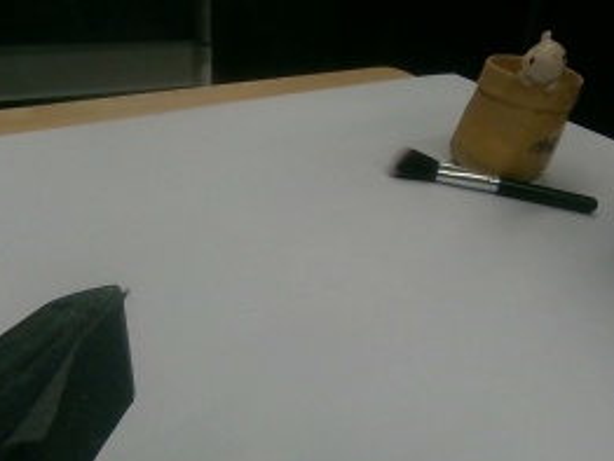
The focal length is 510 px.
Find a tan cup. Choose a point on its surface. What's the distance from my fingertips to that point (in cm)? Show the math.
Where the fingertips would meet: pixel (367, 315), depth ≈ 11.4 cm
Tan cup: pixel (514, 118), depth ≈ 36.0 cm
Forward = object depth − fingertip depth = 36.0 − 11.4 = 24.6 cm
Right of the fingertips ≈ 12.5 cm
Down from the fingertips ≈ -12.4 cm
Total distance = √(forward² + right² + down²) = √(24.6² + 12.5² + (-12.4)²) = 30.3 cm
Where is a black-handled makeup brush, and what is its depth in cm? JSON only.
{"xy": [418, 167], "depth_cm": 37.1}
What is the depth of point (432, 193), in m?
0.37
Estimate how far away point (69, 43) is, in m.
1.51
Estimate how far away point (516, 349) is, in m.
0.25
